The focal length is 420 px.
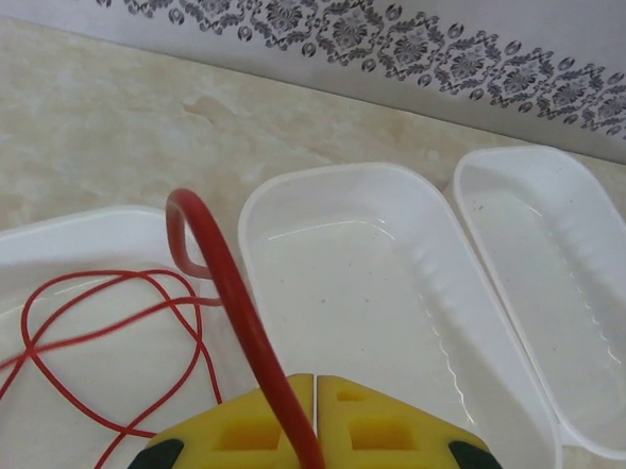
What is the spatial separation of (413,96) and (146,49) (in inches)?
10.48

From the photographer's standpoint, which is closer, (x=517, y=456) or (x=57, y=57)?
(x=517, y=456)

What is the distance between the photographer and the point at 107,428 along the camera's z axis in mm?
245

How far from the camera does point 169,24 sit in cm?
37.0

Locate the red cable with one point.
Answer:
(239, 304)

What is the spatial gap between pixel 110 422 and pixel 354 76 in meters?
0.357

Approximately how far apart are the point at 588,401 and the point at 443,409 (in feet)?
0.460

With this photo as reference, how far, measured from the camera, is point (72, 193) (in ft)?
1.017

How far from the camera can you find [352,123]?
0.421 meters

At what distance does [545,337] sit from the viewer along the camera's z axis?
36.3 cm

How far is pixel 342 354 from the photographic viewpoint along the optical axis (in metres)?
0.305

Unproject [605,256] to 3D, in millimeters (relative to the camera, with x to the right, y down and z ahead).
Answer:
(267, 20, 378)

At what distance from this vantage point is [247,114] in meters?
0.390

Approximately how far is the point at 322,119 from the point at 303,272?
16.7cm

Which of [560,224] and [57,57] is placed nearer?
[57,57]

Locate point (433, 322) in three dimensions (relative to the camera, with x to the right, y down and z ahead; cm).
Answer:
(9.6, 7.1, 33.4)

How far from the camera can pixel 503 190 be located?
420 millimetres
